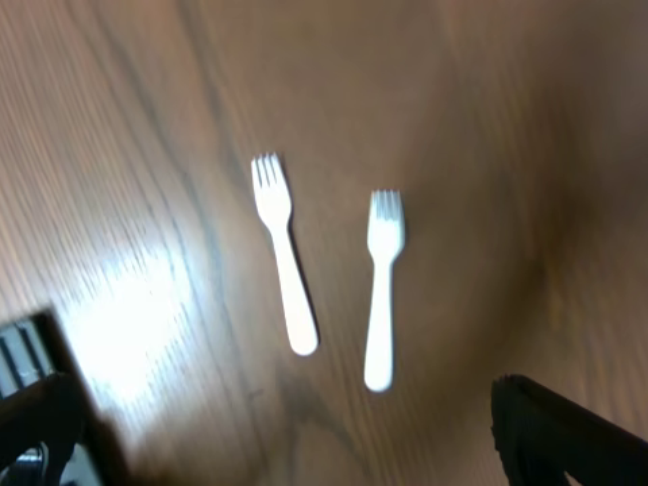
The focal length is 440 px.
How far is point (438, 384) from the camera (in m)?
0.364
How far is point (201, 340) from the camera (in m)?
0.368
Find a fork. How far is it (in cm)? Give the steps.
Position in the image: (267, 177)
Edges: (264, 154), (304, 355)
Span in the image = √((304 − 264)² + (355 − 154)²) = 205 px
True span ≈ 16.9 cm
Distance from the camera = focal length × true span / span in the image = 440 × 16.9 / 205 = 36.3 cm
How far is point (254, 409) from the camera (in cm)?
37.0
